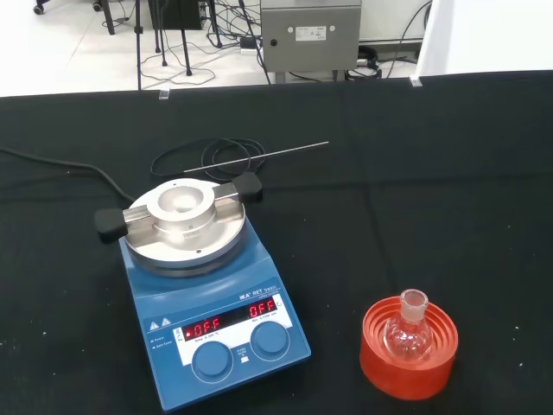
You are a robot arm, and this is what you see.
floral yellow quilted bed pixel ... not in frame
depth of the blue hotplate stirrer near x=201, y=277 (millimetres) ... 588
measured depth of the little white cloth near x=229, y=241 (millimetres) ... no little white cloth in this image
